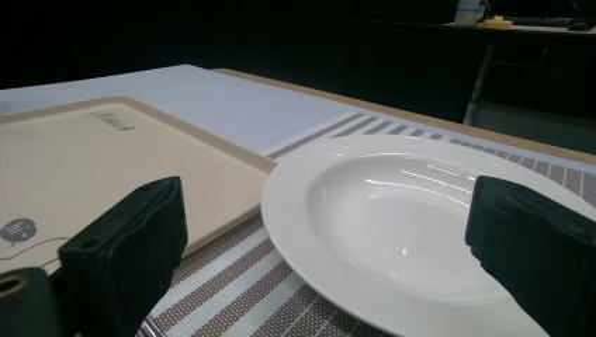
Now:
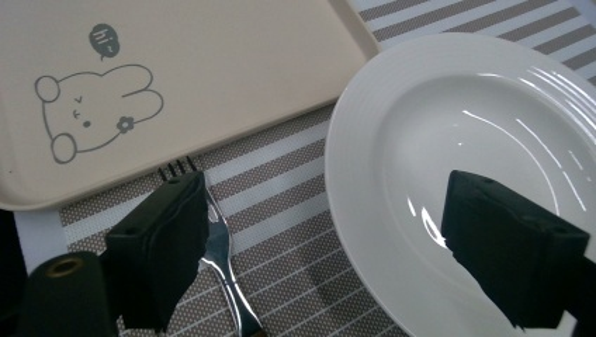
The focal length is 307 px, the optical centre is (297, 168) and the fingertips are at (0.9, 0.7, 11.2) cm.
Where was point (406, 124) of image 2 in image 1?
[330, 202]
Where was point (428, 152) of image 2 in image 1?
[360, 218]
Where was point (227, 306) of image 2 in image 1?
out of view
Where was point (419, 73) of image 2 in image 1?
[320, 165]
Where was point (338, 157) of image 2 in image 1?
[282, 233]
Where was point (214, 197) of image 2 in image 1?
[160, 329]
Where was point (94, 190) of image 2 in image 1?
out of view
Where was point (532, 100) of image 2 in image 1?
[413, 161]
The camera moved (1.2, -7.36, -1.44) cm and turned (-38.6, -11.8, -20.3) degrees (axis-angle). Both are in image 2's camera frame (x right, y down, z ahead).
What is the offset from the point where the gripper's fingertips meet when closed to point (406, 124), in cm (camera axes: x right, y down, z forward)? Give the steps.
Match in image 1: (330, 202)
Lens distortion: small
Without the rotation = (330, 202) rotated by (38.6, 11.8, 20.3) degrees = (434, 1)
Shift in y = 1 - 124 = -123 px
Pixels from centre = 1 - 168 = -167 px
Depth = (focal length * move down - pixels from centre * move ahead) / shift = (307 * (-7.36) - (-167) * (-1.44)) / (-123) = (-2259.52 - 240.48) / (-123) = -2500 / (-123) = 20.3 cm
Right of the camera = (x - centre x) * depth / focal length = (406 - 297) * 20.3 / 307 = 7.2 cm
Down from the camera = (y - centre y) * depth / focal length = (124 - 168) * 20.3 / 307 = -2.9 cm
Offset = (right, down, depth) - fingertips = (7.2, -2.9, 20.3) - (0.9, 0.7, 11.2) = (6.3, -3.6, 9.1) cm
Between the fingers? no
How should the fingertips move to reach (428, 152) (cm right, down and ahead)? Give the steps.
Match in image 1: (360, 218)
Lens distortion: small
Without the rotation = (360, 218) rotated by (38.6, 11.8, 20.3) degrees = (457, 33)
Shift in y = 33 - 152 = -119 px
Pixels from centre = 33 - 168 = -135 px
Depth = (focal length * move down - pixels from centre * move ahead) / shift = (307 * (-7.36) - (-135) * (-1.44)) / (-119) = (-2259.52 - 194.4) / (-119) = -2453.92 / (-119) = 20.6 cm
Right of the camera = (x - centre x) * depth / focal length = (428 - 297) * 20.6 / 307 = 8.8 cm
Down from the camera = (y - centre y) * depth / focal length = (152 - 168) * 20.6 / 307 = -1.1 cm
Offset = (right, down, depth) - fingertips = (8.8, -1.1, 20.6) - (0.9, 0.7, 11.2) = (7.9, -1.8, 9.4) cm
Between the fingers? no
